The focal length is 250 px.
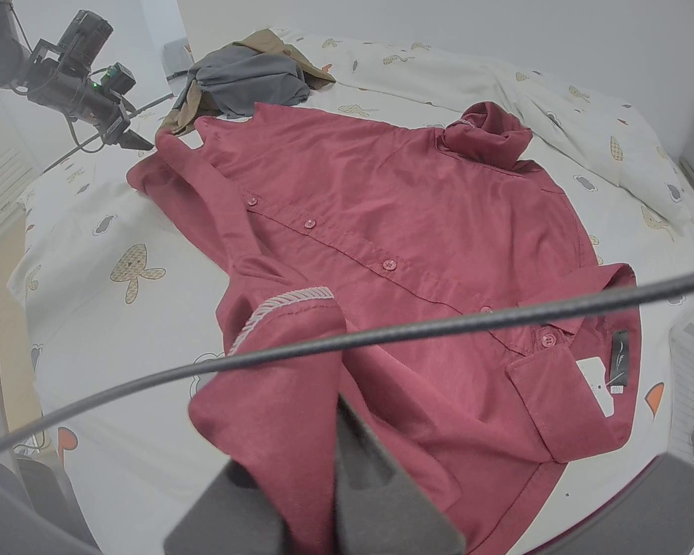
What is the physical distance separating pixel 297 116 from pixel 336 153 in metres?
0.16

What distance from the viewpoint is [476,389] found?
0.16 meters

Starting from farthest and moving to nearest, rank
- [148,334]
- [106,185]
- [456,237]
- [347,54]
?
1. [347,54]
2. [106,185]
3. [456,237]
4. [148,334]

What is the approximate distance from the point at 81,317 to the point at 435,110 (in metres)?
0.71

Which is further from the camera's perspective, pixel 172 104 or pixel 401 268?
pixel 172 104

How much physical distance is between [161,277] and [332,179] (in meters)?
0.23

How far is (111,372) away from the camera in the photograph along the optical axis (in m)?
0.17

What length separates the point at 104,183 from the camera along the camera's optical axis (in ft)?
1.15

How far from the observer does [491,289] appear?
211 millimetres

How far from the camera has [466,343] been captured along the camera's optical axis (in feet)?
0.60

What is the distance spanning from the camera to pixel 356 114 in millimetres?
470

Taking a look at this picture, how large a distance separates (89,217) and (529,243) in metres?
0.64

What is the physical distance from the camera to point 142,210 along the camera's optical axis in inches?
11.75

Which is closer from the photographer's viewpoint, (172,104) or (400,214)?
(400,214)

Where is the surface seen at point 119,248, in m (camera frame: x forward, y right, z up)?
(0.255, -0.297, 0.034)

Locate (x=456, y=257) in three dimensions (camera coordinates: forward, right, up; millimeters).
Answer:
(233, 103, 18)

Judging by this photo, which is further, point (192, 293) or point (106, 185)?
point (106, 185)

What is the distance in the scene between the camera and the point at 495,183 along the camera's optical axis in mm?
290

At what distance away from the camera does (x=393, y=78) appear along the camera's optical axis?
551 mm

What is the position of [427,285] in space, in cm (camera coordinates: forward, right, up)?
(21.7, 6.9, -0.7)

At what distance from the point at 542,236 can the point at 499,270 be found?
90mm

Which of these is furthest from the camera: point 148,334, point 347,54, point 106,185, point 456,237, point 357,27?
point 357,27

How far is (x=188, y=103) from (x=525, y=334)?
76.9 centimetres
